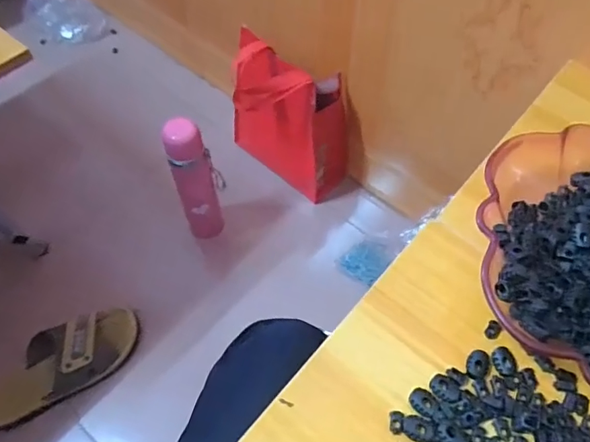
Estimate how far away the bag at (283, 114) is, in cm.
97.8
